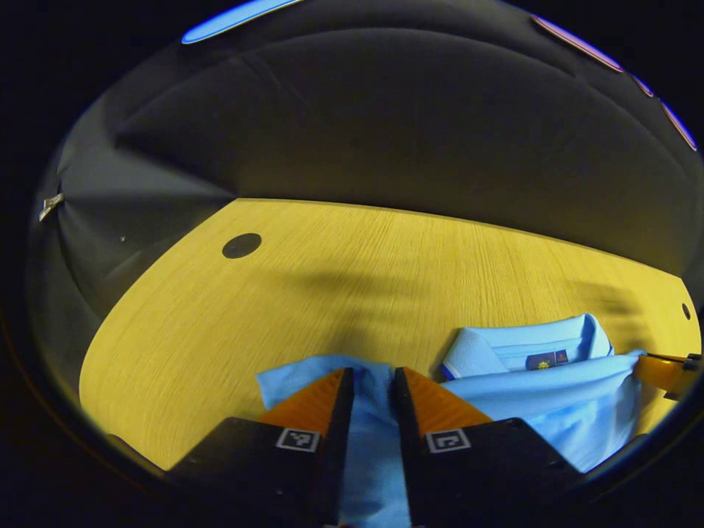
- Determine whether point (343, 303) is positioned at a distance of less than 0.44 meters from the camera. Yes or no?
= yes
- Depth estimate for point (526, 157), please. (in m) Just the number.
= 0.172
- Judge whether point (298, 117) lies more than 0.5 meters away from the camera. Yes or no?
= no
